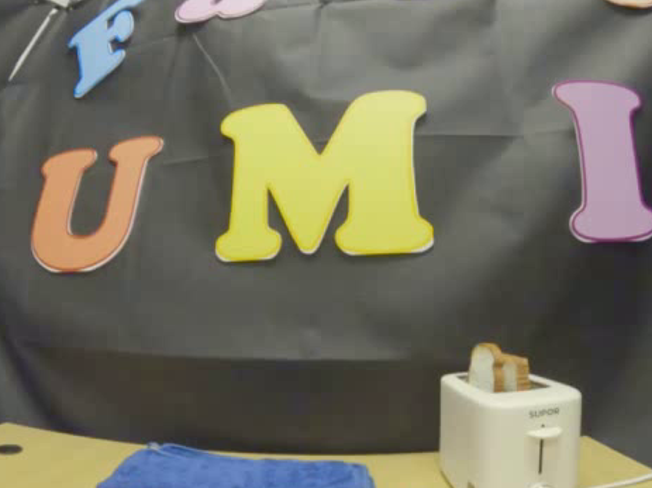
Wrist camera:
Prompt: For this image, is the camera closer to the white toaster at x=513, y=445 or not, when compared with the folded blue cloth at x=242, y=481?
Response: yes

Prompt: What depth would a depth sensor at the camera report for point x=195, y=390? Tell me briefly.
Response: The z-distance from the camera to point x=195, y=390 is 66.2 cm.

Prompt: Point x=642, y=373 — depth? Tell me briefly.
Response: Looking through the camera, point x=642, y=373 is about 51.6 cm away.

